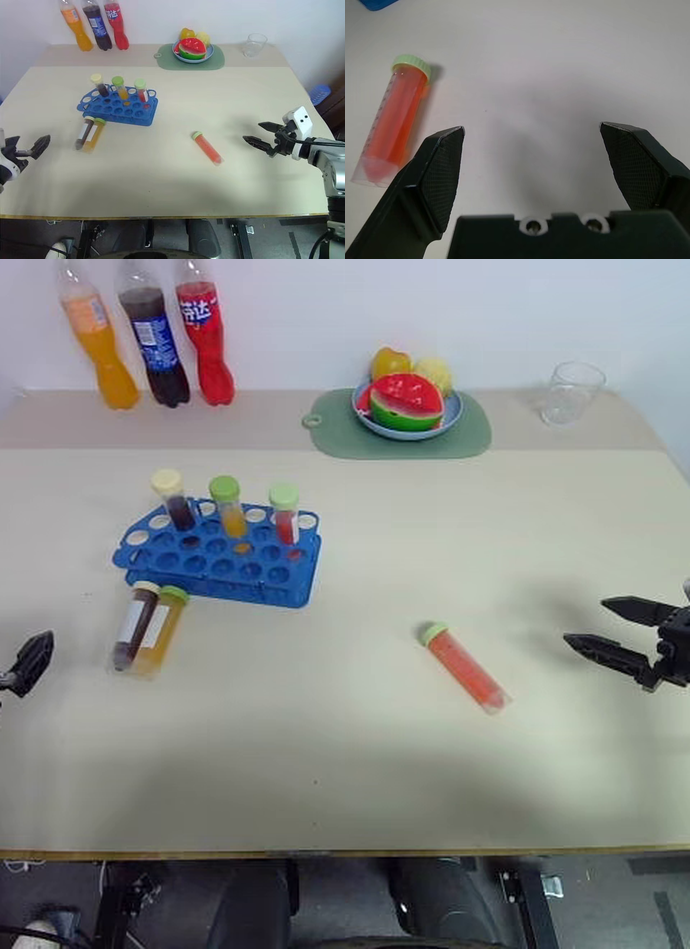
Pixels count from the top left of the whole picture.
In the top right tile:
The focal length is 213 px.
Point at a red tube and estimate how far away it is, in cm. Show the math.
Position in the image: (393, 123)
Endpoints: (372, 185), (418, 57)
Size in pixels = sqrt((418 - 372)^2 + (185 - 57)^2) = 136 px
True size ≈ 11.5 cm
Distance from the camera = focal length * true size / size in pixels = 213 * 11.5 / 136 = 18.0 cm
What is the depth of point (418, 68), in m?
0.191
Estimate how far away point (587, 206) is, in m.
0.127
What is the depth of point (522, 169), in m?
0.151
